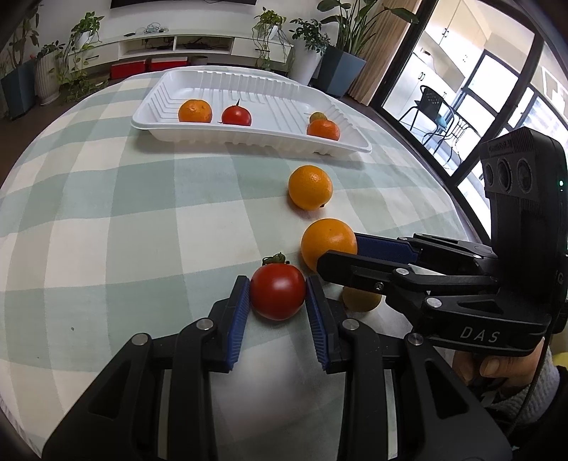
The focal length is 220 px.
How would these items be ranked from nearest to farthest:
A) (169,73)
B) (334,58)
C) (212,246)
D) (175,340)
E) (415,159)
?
(175,340)
(212,246)
(169,73)
(415,159)
(334,58)

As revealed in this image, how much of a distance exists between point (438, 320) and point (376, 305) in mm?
77

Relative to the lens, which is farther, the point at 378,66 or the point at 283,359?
the point at 378,66

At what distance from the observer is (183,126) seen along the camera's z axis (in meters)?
0.171

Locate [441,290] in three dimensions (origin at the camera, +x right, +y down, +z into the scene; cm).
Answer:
(7.6, 2.8, 7.8)

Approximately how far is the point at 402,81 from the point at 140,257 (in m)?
3.187

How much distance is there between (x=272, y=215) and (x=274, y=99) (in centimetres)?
26.2

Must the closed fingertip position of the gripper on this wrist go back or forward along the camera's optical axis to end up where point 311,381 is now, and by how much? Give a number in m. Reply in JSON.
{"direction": "back", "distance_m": 0.021}

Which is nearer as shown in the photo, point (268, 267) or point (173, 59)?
point (268, 267)

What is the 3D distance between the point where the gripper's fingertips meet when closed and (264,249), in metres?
0.035

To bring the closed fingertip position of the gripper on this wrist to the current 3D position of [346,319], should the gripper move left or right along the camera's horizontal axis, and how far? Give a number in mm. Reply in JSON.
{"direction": "right", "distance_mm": 29}

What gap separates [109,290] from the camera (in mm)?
104

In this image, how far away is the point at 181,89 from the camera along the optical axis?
0.279 m

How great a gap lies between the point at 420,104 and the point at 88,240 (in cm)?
316.5

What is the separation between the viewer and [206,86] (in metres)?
0.294

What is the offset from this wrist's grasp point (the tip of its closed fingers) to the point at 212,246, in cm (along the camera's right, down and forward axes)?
(-4.4, -2.3, 1.5)

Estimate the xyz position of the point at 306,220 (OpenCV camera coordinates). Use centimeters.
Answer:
(2.5, -0.8, 18.4)

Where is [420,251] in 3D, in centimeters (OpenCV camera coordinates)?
(10.5, 1.6, 13.7)

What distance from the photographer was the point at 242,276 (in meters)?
0.122

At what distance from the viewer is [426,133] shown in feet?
7.529

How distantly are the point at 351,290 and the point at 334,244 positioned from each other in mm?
34

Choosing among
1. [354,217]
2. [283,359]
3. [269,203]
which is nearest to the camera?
[283,359]

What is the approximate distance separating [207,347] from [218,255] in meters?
0.080

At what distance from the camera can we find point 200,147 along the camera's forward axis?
20.2 cm

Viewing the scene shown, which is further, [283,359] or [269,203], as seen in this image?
[269,203]

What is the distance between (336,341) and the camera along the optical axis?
0.236 ft

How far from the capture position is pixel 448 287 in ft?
0.251
